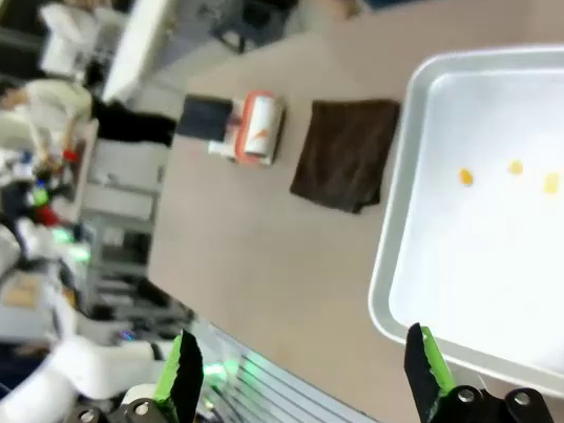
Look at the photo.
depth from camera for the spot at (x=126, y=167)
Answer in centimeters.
438.3 centimeters
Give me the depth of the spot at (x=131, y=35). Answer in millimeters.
1940 millimeters
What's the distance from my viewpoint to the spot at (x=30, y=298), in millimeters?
2775 millimeters
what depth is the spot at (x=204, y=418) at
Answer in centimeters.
89.4 centimeters
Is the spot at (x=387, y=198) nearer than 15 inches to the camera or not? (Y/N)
N
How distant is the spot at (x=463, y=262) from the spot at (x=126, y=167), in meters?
4.548 meters
